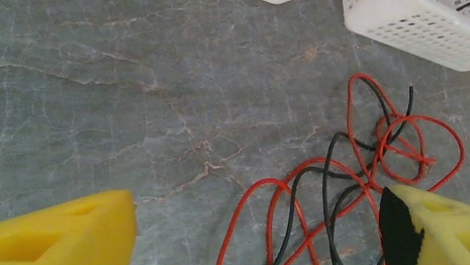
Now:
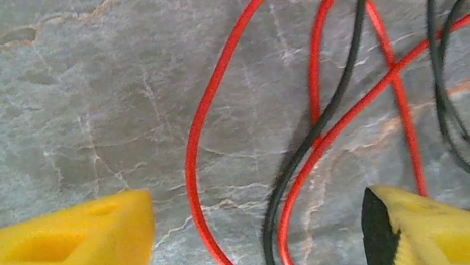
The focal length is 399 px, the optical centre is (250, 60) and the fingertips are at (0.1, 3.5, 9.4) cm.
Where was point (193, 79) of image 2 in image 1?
[209, 237]
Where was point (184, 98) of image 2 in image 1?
[204, 248]
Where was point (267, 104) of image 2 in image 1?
[245, 255]
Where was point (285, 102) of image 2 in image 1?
[254, 254]
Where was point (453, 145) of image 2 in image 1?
out of view
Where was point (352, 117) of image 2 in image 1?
out of view
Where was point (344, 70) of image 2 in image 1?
[284, 237]
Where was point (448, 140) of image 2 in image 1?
out of view
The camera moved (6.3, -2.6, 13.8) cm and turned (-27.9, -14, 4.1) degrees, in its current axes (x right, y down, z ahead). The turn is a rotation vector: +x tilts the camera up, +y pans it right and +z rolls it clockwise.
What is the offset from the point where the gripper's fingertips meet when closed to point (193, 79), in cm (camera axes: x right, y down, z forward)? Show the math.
In image 1: (209, 237)
Lens distortion: small
Corrected for the turn = (209, 237) rotated by (27.9, 14, -4.1) degrees = (313, 31)
Parallax in x = 313 - 193 = 120 px
Pixels from centre = 313 - 250 = 63 px
Depth = (focal length * move right - pixels from centre * move ahead) / parallax = (399 * 6.3 - 63 * 13.8) / 120 = (2513.7 - 869.4) / 120 = 1644.3 / 120 = 13.7 cm
Right of the camera = (x - centre x) * depth / focal length = (193 - 250) * 13.7 / 399 = -2.0 cm
Down from the camera = (y - centre y) * depth / focal length = (79 - 60) * 13.7 / 399 = 0.7 cm
From the fingertips = (right, down, depth) - fingertips = (-2.0, 0.7, 13.7) - (0.1, 3.5, 9.4) = (-2.1, -2.8, 4.3) cm
Between the fingers? no
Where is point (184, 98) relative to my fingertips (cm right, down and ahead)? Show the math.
In image 1: (204, 248)
Lens distortion: small
Corrected for the turn = (204, 248) rotated by (27.9, 14, -4.1) degrees = (309, 40)
Parallax in x = 309 - 184 = 125 px
Pixels from centre = 309 - 250 = 59 px
Depth = (focal length * move right - pixels from centre * move ahead) / parallax = (399 * 6.3 - 59 * 13.8) / 125 = (2513.7 - 814.2) / 125 = 1699.5 / 125 = 13.6 cm
Right of the camera = (x - centre x) * depth / focal length = (184 - 250) * 13.6 / 399 = -2.2 cm
Down from the camera = (y - centre y) * depth / focal length = (98 - 60) * 13.6 / 399 = 1.3 cm
From the fingertips = (right, down, depth) - fingertips = (-2.2, 1.3, 13.6) - (0.1, 3.5, 9.4) = (-2.3, -2.2, 4.2) cm
Between the fingers? no
